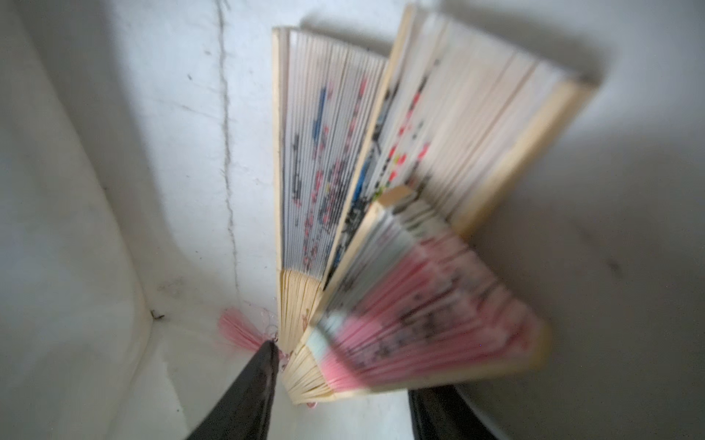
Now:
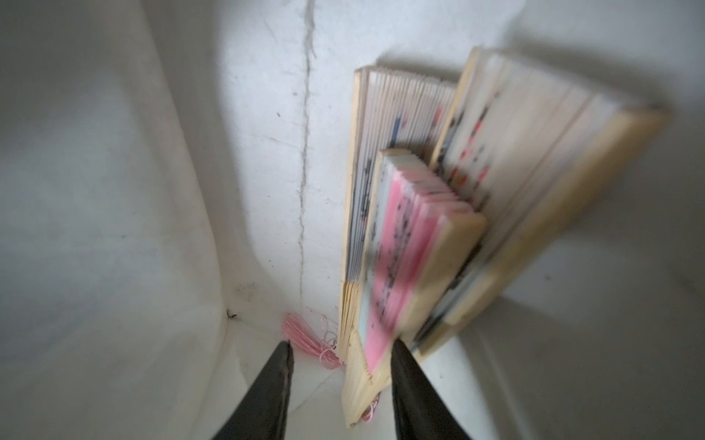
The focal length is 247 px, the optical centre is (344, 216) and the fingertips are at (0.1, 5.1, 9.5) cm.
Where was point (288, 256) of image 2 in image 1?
[217, 246]
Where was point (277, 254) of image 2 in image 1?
[205, 243]
